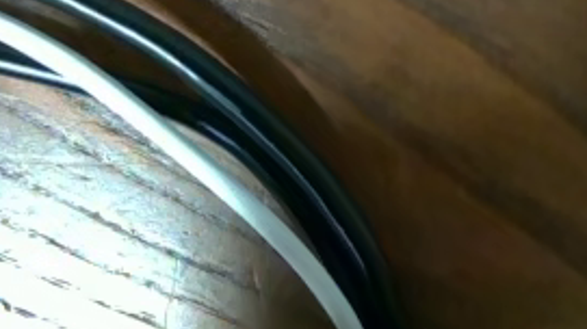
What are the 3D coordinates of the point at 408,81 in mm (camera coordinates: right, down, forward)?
(15, -11, 89)

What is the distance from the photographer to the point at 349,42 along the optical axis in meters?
0.089

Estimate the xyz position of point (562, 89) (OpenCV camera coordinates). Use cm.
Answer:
(3.5, -1.0, 8.8)

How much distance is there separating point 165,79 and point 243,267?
0.027 metres

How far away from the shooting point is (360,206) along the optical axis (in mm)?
92

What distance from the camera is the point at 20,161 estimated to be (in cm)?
9.5

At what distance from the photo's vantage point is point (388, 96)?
0.090m

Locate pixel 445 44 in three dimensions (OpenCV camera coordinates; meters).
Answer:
(0.019, -0.015, 0.088)

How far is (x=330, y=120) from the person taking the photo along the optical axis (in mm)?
91

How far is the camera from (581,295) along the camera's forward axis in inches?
3.65

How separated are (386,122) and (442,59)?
0.011 metres

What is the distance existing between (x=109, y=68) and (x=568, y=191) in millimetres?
61

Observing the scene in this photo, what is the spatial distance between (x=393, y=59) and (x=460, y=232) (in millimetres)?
25

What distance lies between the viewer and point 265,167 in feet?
0.293

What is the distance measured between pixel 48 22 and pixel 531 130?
2.45 inches

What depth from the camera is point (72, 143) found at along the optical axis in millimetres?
94

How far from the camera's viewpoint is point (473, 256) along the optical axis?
93 mm

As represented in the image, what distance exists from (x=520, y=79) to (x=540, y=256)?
0.95 inches
